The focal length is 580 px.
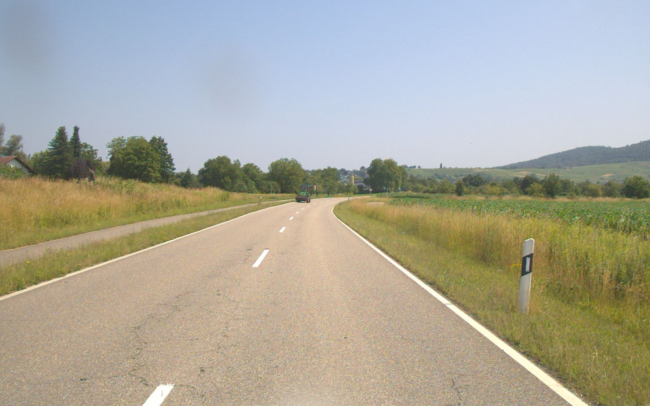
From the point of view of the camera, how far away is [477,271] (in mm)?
11691

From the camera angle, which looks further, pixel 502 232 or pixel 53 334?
pixel 502 232

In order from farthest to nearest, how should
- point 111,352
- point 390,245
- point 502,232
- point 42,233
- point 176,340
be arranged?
point 42,233 > point 390,245 > point 502,232 > point 176,340 > point 111,352

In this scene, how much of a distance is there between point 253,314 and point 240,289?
1.92 metres

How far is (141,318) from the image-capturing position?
713 cm

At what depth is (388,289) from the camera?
974 centimetres

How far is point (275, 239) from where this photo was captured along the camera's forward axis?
19.6 m

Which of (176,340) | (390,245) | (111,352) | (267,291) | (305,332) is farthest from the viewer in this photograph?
(390,245)

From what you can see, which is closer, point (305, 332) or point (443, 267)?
point (305, 332)

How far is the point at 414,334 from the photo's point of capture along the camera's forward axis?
6.59 metres

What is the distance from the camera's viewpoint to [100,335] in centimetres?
620

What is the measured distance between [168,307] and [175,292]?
1235mm

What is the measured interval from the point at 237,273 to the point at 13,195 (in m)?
16.8

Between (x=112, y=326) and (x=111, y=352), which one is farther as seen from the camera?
(x=112, y=326)

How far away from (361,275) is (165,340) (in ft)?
19.0

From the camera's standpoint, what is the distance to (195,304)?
26.7ft

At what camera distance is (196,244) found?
17411 millimetres

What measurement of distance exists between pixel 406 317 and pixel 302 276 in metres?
3.95

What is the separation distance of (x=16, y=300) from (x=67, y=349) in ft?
10.1

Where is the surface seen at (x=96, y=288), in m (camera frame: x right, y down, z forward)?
(-3.60, 1.29, 9.24)

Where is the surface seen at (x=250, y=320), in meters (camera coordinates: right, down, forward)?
(-0.91, 1.37, 7.15)

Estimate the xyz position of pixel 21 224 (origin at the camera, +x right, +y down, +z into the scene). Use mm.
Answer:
(-10976, 748, 21158)

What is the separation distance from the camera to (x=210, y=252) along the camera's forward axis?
15164mm
